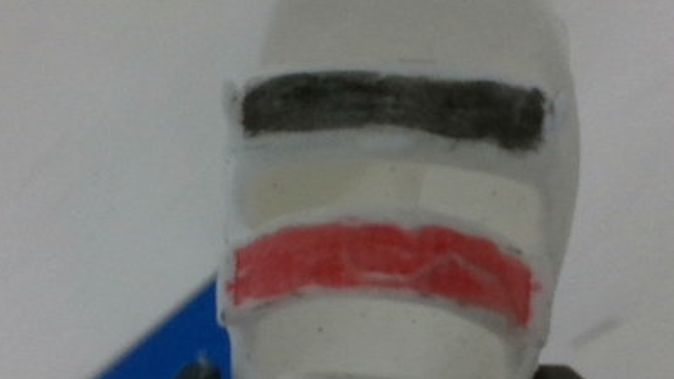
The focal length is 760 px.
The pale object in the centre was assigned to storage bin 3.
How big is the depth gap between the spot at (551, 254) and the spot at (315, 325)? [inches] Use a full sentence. The extra depth of the spot at (551, 254) over the spot at (315, 325) is 4.3 inches.
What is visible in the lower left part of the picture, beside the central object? It is a plain blue area with a straight diagonal edge.
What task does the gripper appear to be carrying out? Approaching or grasping an object
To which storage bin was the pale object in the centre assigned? The pale object in the centre was assigned to storage bin 3.
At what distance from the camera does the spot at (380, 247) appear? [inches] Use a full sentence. The spot at (380, 247) is at a depth of 3.4 inches.
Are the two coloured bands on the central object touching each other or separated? The two bands are separated by a pale gap.
